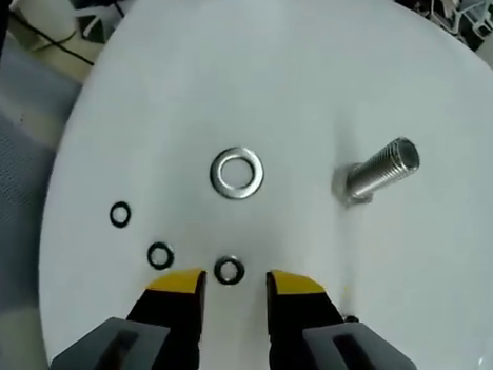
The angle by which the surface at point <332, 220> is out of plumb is 90 degrees.
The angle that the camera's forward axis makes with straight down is 15 degrees.
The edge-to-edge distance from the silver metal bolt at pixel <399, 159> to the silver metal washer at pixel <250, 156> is 5.2cm.
